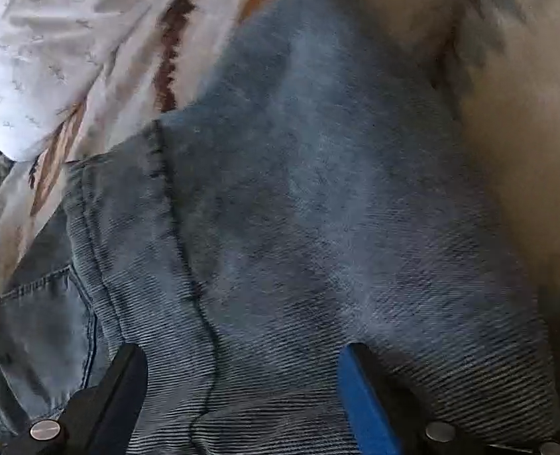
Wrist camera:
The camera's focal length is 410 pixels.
Let me know the depth of the spot at pixel 260,344.

136 millimeters

distance the spot at pixel 543,258 and the spot at pixel 340,178

67 millimeters

how far apart the spot at pixel 260,344 and the spot at pixel 93,10

366 millimeters

Which has the larger distance to the camera, the spot at pixel 242,418 or the spot at pixel 93,10?

the spot at pixel 93,10

Order the spot at pixel 39,118 and the spot at pixel 386,261 by distance to the camera: which is closest?

the spot at pixel 386,261

camera to the spot at pixel 543,258 distance pls

97 millimeters

What's the distance to the spot at pixel 340,178 from the camera position?

126 millimeters

